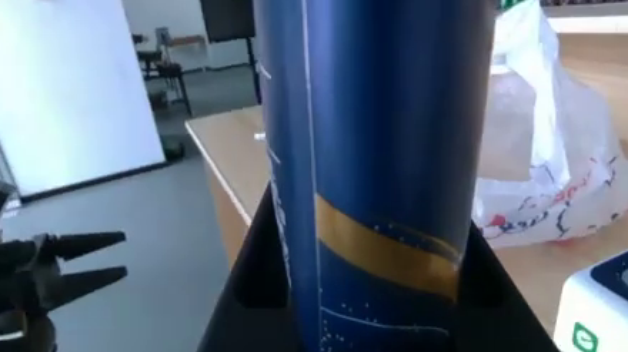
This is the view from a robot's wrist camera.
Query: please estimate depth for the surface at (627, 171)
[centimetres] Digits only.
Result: 38.3
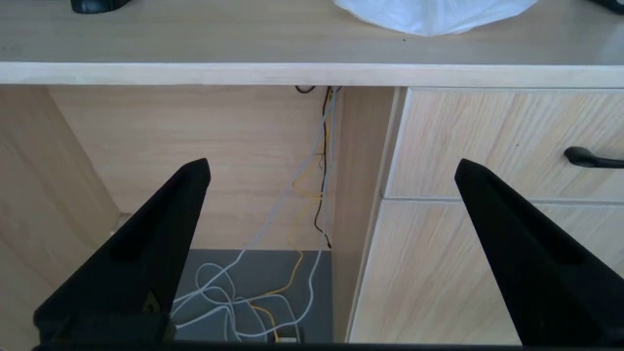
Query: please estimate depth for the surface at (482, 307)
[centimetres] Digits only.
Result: 47.7
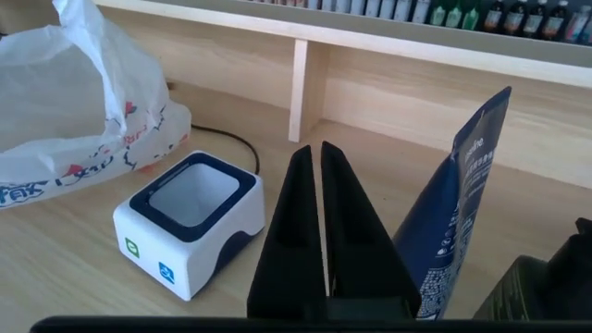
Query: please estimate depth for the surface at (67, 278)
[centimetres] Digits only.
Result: 26.0
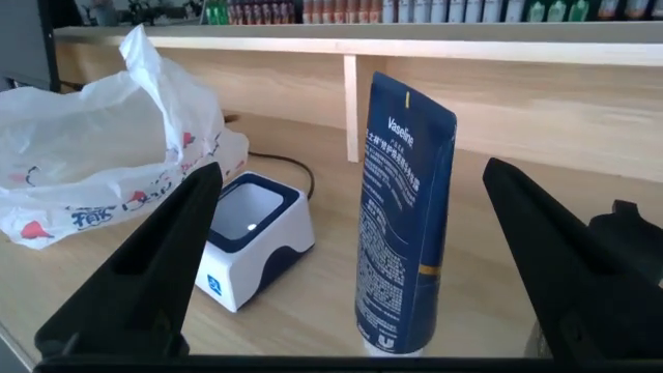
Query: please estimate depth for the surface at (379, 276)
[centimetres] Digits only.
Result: 18.5
